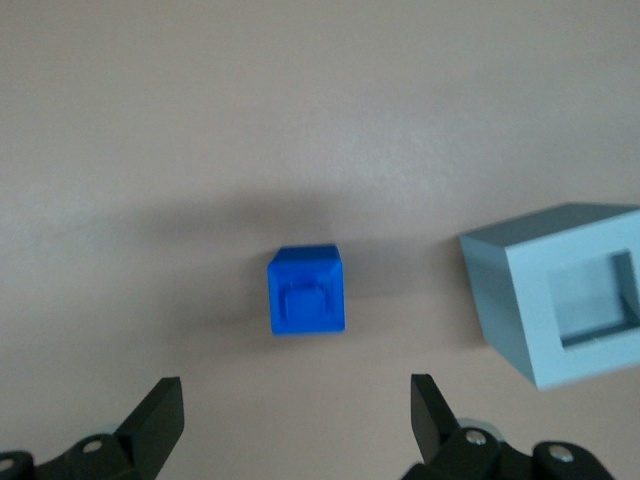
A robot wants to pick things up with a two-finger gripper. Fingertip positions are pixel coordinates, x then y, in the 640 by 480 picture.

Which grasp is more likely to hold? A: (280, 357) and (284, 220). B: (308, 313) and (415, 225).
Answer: A

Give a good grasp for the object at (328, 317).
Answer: [[257, 292], [360, 285]]

